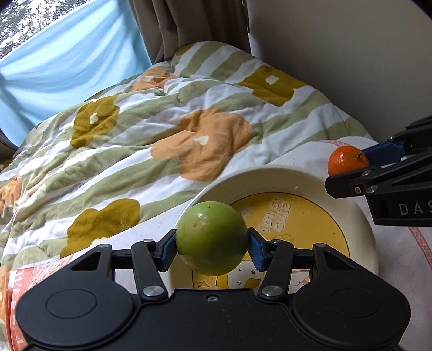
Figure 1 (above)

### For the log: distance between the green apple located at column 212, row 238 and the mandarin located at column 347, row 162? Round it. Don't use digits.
four inches

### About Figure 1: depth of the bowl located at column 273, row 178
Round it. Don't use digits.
eight inches

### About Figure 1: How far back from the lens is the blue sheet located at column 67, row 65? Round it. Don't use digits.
thirty-two inches

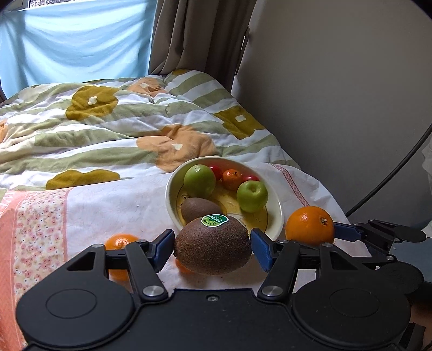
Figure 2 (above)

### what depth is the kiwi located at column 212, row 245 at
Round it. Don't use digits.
five inches

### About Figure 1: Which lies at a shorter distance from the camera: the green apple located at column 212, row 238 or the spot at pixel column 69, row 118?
the green apple located at column 212, row 238

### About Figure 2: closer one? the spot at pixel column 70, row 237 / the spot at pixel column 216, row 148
the spot at pixel column 70, row 237

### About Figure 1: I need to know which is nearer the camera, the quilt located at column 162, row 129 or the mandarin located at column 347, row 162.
the mandarin

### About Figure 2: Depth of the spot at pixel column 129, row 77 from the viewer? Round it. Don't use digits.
forty-three inches

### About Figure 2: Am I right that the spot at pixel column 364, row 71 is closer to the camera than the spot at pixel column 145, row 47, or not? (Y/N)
Y

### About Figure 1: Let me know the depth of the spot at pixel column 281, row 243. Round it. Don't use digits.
four inches

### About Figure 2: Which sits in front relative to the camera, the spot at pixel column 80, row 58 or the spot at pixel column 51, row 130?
the spot at pixel column 51, row 130

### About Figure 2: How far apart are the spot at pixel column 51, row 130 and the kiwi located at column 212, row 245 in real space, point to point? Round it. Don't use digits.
thirty-three inches

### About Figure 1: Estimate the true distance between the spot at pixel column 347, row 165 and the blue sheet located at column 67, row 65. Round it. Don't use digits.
fifty-five inches

